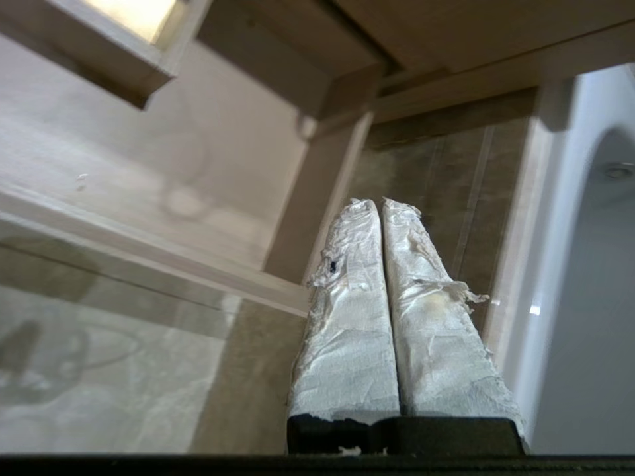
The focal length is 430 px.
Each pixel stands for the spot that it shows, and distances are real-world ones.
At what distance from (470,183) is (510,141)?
0.074m

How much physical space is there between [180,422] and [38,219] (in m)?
0.639

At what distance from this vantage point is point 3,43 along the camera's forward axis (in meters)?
0.475

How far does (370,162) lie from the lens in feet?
2.516

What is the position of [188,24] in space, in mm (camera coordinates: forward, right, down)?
(471, -140, -232)

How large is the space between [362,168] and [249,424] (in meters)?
0.503

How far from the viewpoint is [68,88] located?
0.511 meters

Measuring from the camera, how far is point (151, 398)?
32.69 inches

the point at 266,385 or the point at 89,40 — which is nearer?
the point at 89,40

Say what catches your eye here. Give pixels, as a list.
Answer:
- white bathtub (611,298)

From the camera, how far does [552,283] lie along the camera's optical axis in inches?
20.42

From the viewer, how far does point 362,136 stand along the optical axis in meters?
0.630

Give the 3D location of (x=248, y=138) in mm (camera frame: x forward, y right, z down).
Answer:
(649, -103, -149)

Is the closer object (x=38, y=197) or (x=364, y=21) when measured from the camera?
(x=38, y=197)

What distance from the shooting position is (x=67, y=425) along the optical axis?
2.468 ft

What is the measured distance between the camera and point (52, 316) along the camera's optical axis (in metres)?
0.732

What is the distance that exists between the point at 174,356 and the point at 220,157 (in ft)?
1.440

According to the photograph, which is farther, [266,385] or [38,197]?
[266,385]
